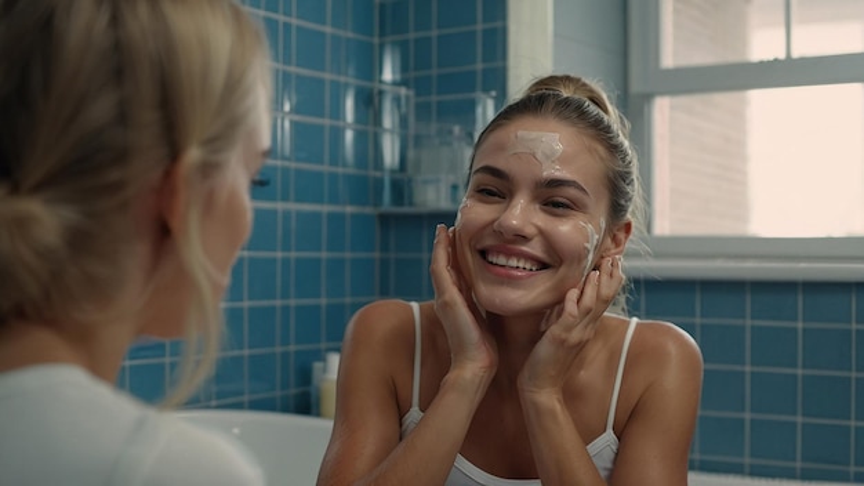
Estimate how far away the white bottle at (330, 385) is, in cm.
236.5
